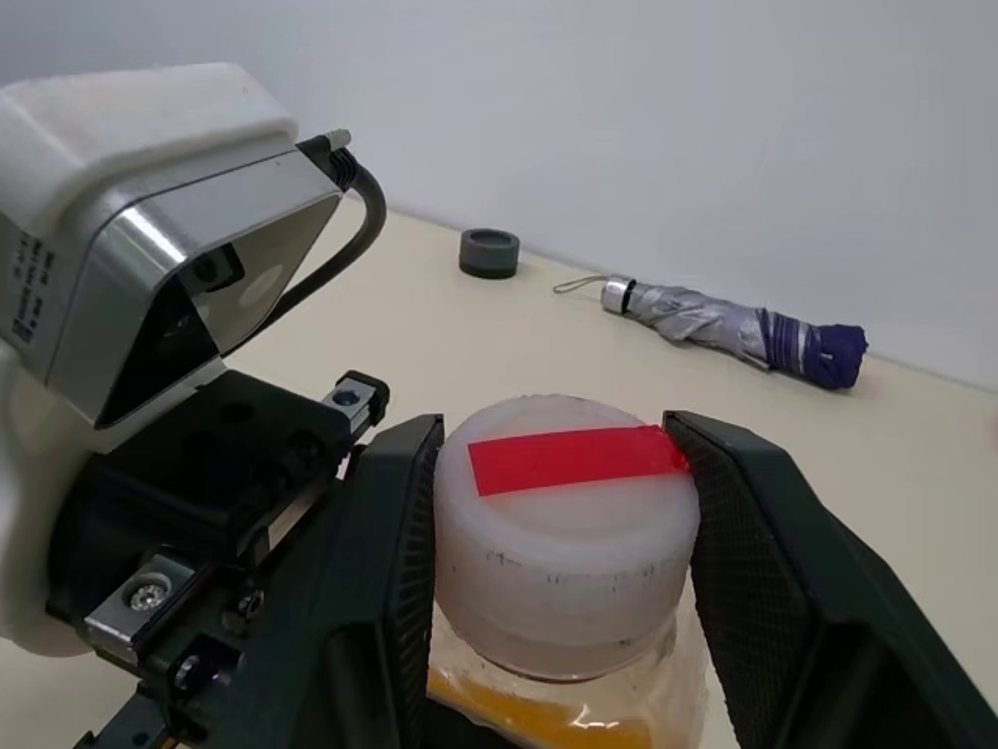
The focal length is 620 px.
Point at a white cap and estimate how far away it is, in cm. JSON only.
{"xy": [559, 578], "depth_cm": 7.6}
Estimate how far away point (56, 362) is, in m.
0.090
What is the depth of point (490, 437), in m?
0.093
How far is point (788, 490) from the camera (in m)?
0.072
